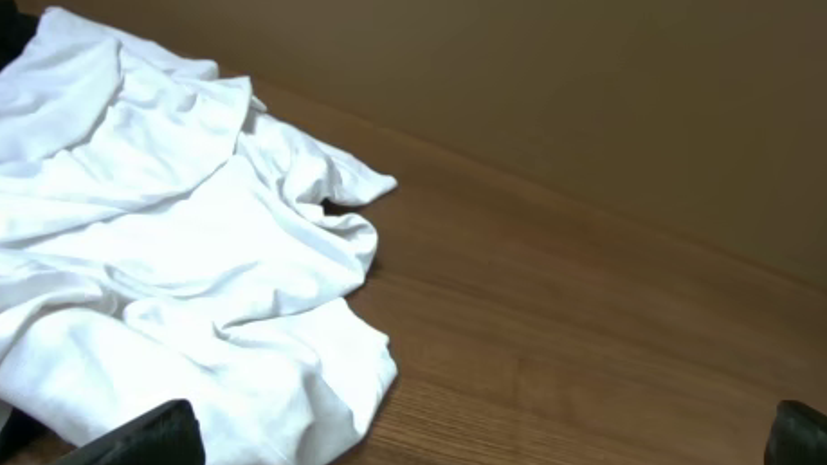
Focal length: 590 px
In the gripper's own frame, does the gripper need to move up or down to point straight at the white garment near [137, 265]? down
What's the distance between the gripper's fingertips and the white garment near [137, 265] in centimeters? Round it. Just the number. 28
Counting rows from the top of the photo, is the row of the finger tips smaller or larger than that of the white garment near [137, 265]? larger
